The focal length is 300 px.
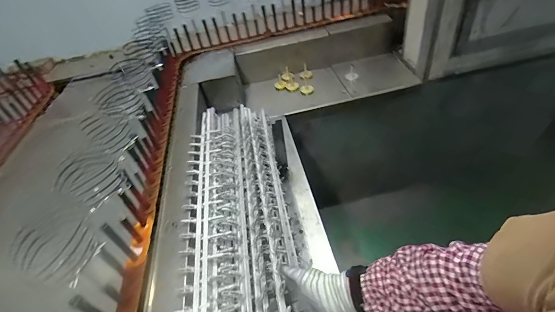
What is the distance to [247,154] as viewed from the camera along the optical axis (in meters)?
0.947

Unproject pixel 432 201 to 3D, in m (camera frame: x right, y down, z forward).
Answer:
(0.837, 0.246, 1.602)

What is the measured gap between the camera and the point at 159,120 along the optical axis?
103.6 centimetres

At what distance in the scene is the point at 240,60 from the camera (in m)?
1.494

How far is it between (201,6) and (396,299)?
1.428 metres

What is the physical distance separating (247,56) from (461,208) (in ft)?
4.408

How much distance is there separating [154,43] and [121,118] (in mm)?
694

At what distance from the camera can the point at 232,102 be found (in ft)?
4.649

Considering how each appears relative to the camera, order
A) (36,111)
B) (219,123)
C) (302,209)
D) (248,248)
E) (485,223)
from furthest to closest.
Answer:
(485,223) → (36,111) → (219,123) → (302,209) → (248,248)

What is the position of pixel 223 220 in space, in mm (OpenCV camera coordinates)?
(-142, 169, 781)

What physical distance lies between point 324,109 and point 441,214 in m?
0.869

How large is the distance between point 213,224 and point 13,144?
97.8 centimetres

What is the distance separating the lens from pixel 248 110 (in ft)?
3.765

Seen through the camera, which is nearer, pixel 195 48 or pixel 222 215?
pixel 222 215

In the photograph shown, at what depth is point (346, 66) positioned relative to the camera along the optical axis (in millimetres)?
1547

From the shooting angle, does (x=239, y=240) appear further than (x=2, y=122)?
No

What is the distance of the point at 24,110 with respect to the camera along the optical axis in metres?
1.271

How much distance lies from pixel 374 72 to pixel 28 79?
1.679 metres

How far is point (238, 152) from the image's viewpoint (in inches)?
38.61

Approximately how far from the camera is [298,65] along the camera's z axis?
1536mm

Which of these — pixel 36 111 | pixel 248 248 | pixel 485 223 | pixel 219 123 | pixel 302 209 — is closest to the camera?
pixel 248 248

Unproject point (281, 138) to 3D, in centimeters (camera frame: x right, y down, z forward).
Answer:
(1.2, -5.9, 98.8)

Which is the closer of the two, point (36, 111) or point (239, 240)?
point (239, 240)
